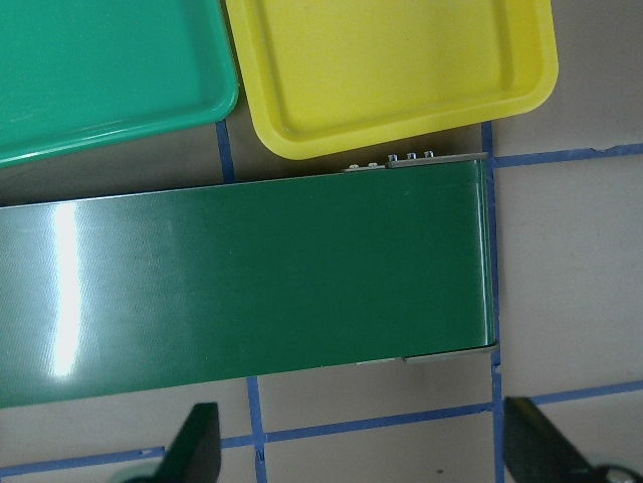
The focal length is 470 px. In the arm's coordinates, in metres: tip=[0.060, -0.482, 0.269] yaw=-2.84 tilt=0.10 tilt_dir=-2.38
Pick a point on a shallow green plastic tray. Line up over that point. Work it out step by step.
Shallow green plastic tray: at (96, 72)
Going straight down, the gripper lands at: (316, 298)
Error right in the image ≈ -0.176 m
Error up in the image ≈ 0.187 m
Image right, in the arm's axes = (cos(yaw), sin(yaw)) = (cos(-2.84), sin(-2.84)) = (-0.955, -0.297)
Image up, in the arm's axes = (-sin(yaw), cos(yaw)) = (0.297, -0.955)
Move = error right * image right + error up * image up = -0.176 * (-0.955, -0.297) + 0.187 * (0.297, -0.955) = (0.224, -0.126) m
Goal = tip + move = (0.060, -0.482) + (0.224, -0.126) = (0.284, -0.608) m
Distance to move = sqrt(0.224^2 + (-0.126)^2) = 0.257 m
Lined up already (within 0.02 m)? 0.257 >= 0.02, so no
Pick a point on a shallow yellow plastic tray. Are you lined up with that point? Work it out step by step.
Shallow yellow plastic tray: at (343, 74)
Going straight down, the gripper lands at: (316, 298)
Error right in the image ≈ 0.030 m
Error up in the image ≈ 0.185 m
Image right, in the arm's axes = (cos(yaw), sin(yaw)) = (cos(-2.84), sin(-2.84)) = (-0.955, -0.297)
Image up, in the arm's axes = (-sin(yaw), cos(yaw)) = (0.297, -0.955)
Move = error right * image right + error up * image up = 0.030 * (-0.955, -0.297) + 0.185 * (0.297, -0.955) = (0.026, -0.186) m
Goal = tip + move = (0.060, -0.482) + (0.026, -0.186) = (0.086, -0.668) m
Distance to move = sqrt(0.026^2 + (-0.186)^2) = 0.188 m
Lined up (within 0.02 m)? 0.188 >= 0.02, so no
